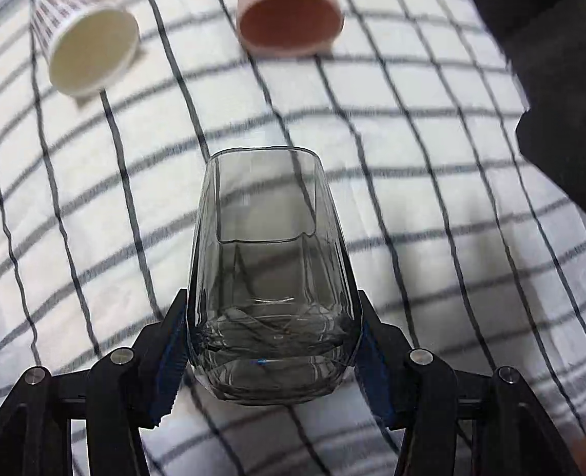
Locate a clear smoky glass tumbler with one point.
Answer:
(270, 258)

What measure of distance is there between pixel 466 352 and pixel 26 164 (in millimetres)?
400

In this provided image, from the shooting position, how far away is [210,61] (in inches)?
8.06

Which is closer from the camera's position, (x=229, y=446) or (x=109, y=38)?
(x=109, y=38)

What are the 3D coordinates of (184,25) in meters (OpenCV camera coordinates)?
(-0.085, -0.170, 0.200)

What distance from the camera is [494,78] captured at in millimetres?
251

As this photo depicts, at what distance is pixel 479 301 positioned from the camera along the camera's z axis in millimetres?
239

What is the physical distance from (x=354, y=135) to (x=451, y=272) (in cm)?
13.6

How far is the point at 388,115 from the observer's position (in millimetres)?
229

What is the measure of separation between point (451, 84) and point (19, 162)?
0.382 metres

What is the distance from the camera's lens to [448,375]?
68 millimetres

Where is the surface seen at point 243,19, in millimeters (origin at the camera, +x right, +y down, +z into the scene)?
(-30, -141, 167)

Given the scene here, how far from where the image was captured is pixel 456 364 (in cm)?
23.5

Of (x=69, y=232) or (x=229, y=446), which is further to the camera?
(x=229, y=446)

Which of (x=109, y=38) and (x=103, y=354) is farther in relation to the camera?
(x=103, y=354)

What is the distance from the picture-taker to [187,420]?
20.1cm

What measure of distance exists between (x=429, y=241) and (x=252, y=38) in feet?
0.668

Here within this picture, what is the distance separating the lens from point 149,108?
197mm

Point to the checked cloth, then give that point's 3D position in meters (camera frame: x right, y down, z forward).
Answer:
(428, 176), at (0.110, -0.048, 0.235)
